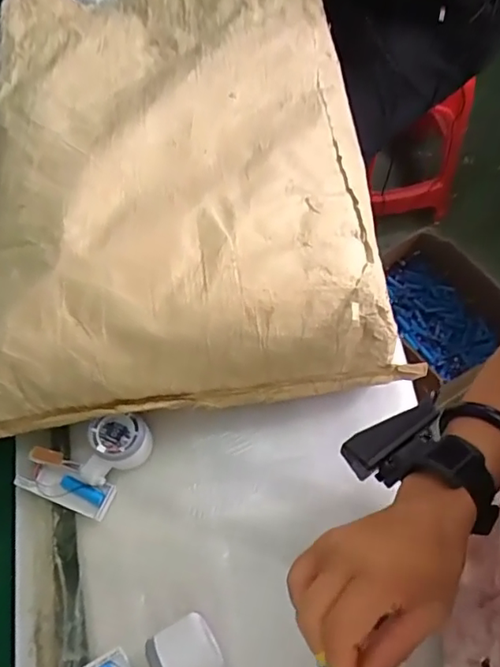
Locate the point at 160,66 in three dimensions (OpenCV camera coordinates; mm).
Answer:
(-111, -328, 716)

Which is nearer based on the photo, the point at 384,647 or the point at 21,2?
the point at 384,647

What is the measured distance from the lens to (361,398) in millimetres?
604

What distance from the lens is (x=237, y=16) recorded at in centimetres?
73.9

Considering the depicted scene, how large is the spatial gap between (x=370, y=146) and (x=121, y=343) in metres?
0.81

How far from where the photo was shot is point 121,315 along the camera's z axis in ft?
1.71

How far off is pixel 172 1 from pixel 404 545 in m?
0.80

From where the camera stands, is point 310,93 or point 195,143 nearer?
point 195,143

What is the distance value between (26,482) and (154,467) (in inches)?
5.36

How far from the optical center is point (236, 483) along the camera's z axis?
0.58 m

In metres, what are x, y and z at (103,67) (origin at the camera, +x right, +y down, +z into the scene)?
(-0.178, -0.320, 0.701)

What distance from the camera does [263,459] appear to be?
594 millimetres

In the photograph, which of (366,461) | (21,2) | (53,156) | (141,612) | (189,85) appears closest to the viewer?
(366,461)

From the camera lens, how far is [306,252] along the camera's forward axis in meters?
0.55

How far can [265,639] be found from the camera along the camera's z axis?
0.52 m

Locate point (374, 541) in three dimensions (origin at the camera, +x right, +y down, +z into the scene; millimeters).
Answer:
(73, 122, 312)

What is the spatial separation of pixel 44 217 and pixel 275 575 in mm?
432

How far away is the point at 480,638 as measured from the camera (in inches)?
15.96

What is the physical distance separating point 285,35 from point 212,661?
732 mm

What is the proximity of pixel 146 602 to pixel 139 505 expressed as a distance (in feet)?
0.31

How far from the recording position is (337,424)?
604 mm

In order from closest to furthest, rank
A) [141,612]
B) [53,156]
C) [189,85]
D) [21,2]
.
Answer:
[141,612]
[53,156]
[189,85]
[21,2]

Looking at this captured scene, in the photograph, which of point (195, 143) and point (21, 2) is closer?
point (195, 143)
